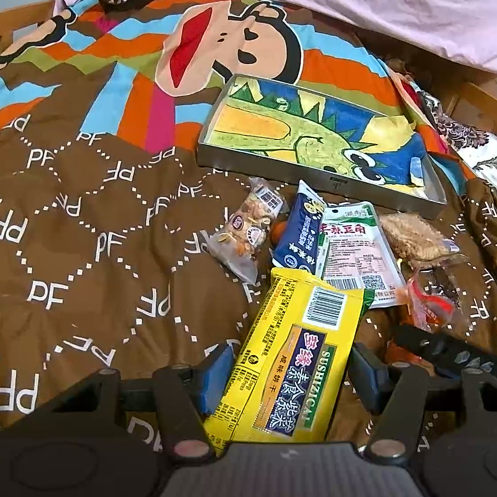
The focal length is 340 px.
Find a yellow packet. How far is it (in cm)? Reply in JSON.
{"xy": [283, 386], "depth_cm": 12.3}
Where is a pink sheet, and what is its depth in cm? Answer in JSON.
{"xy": [439, 13], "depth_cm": 57.7}
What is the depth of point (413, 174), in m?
0.511
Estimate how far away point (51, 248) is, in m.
0.217
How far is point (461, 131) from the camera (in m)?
0.633
